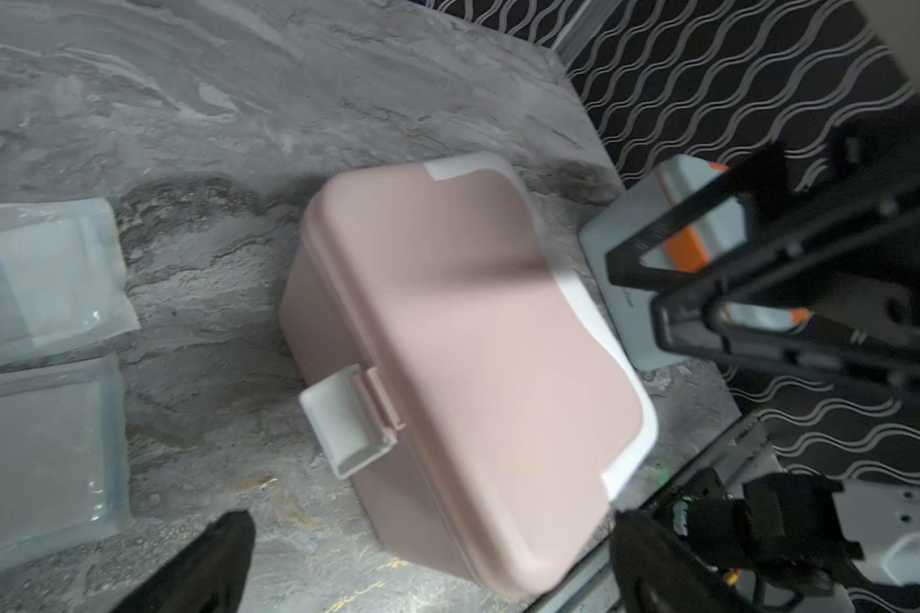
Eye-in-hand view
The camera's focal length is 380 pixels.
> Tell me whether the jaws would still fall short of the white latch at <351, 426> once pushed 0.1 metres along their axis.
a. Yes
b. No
b
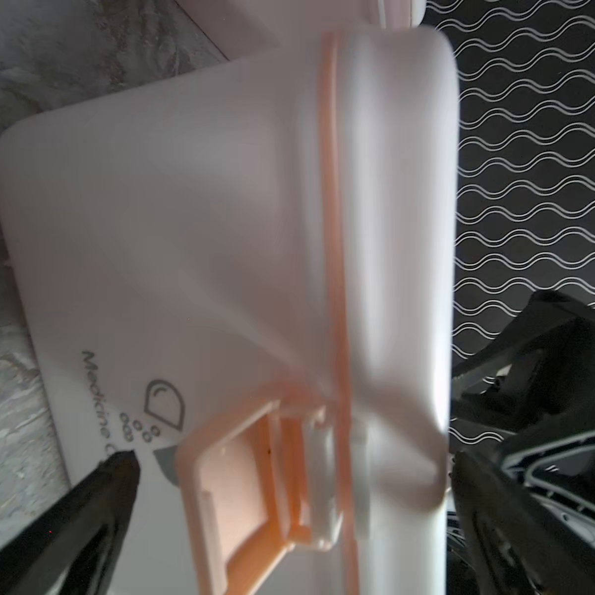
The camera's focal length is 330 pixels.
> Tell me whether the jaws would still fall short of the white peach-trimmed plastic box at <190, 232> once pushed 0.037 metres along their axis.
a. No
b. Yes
a
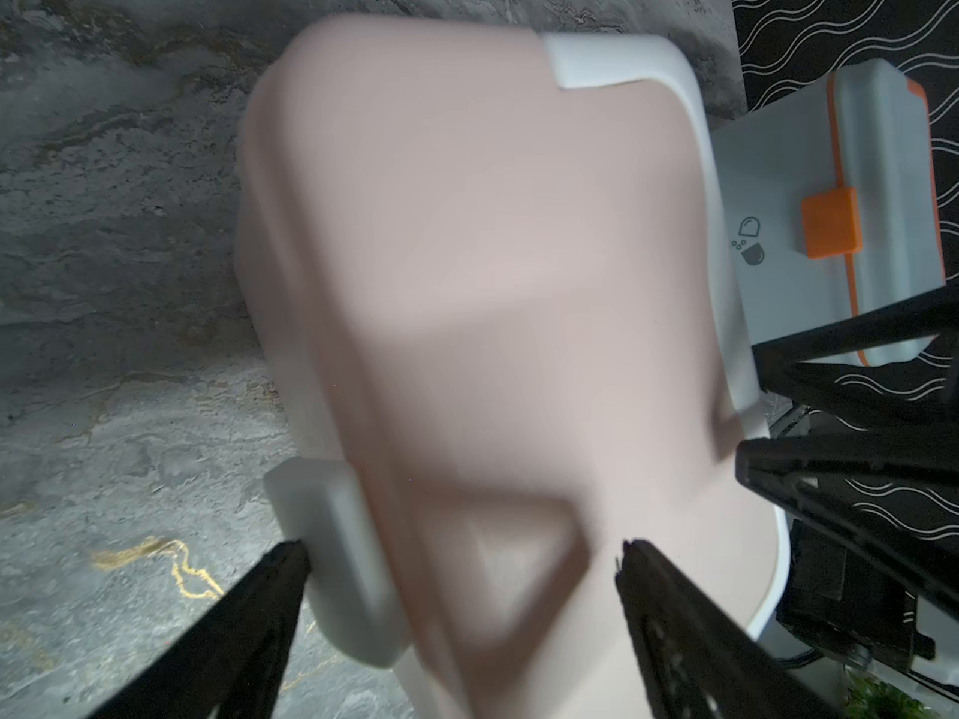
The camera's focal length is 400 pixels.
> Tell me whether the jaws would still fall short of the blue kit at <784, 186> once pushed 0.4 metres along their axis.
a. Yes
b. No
b
